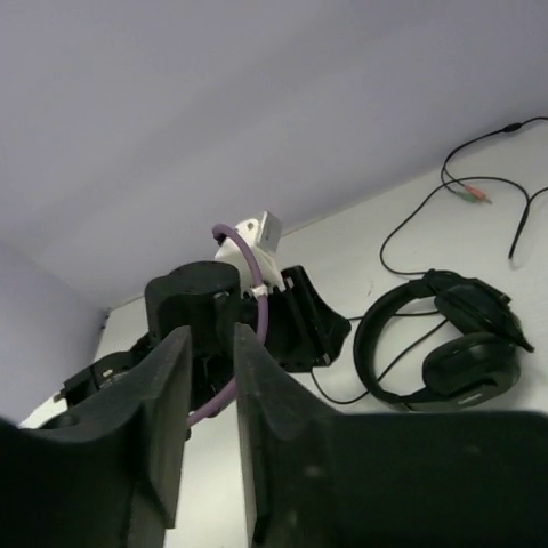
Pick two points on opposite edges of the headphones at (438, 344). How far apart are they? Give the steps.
True span ≈ 17.1 cm
Endpoints: (363, 382), (509, 309)
Apparent span = √((509 - 363)² + (382 - 309)²) = 163 px
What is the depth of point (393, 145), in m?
0.676
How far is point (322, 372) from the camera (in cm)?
59.8
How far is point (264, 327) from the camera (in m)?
0.342
